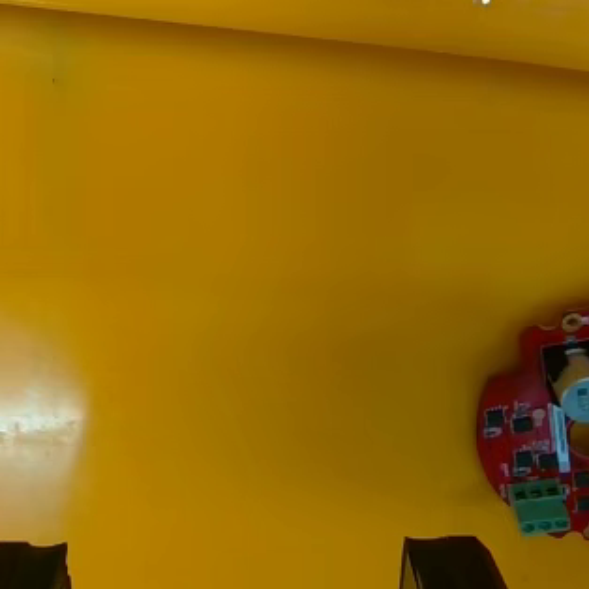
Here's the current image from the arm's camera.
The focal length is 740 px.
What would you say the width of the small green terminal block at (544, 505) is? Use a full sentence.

A grasp on the small green terminal block at (544, 505) requires a jaw opening of about 1.5 centimeters.

